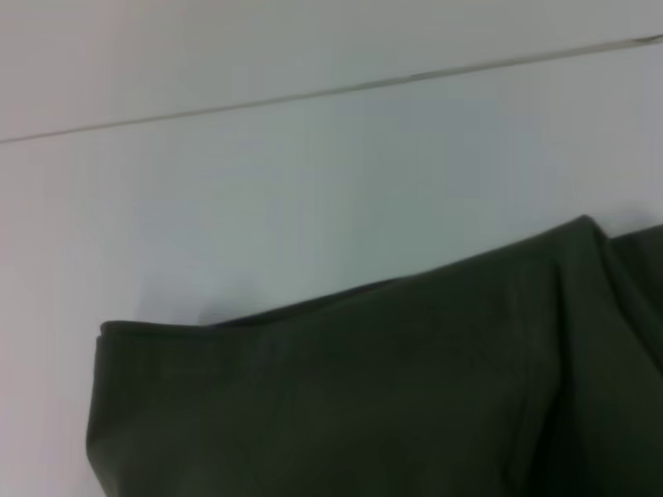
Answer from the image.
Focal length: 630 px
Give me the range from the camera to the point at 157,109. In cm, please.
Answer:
approximately 46.1 cm
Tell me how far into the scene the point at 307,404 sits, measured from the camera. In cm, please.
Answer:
approximately 29.7 cm
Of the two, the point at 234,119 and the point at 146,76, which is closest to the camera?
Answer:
the point at 234,119
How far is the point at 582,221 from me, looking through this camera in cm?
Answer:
approximately 26.8 cm
